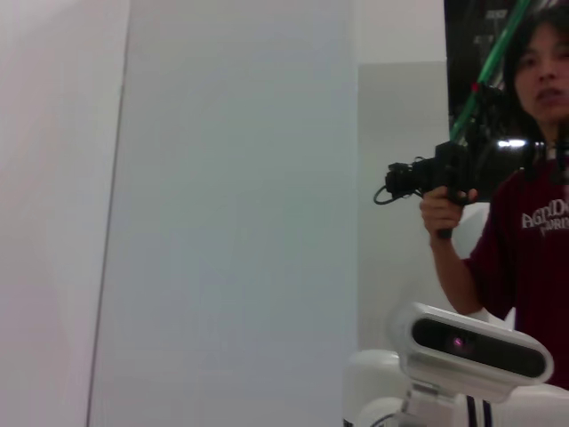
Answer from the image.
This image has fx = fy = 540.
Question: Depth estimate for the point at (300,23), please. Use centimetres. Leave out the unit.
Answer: 93.8

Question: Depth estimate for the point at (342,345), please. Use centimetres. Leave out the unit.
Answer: 80.0

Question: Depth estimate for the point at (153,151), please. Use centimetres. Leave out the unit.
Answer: 88.0

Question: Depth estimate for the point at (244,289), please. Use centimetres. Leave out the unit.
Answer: 82.1

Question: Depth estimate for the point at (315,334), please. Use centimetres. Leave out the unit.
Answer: 80.4

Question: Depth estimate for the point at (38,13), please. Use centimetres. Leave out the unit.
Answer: 67.2

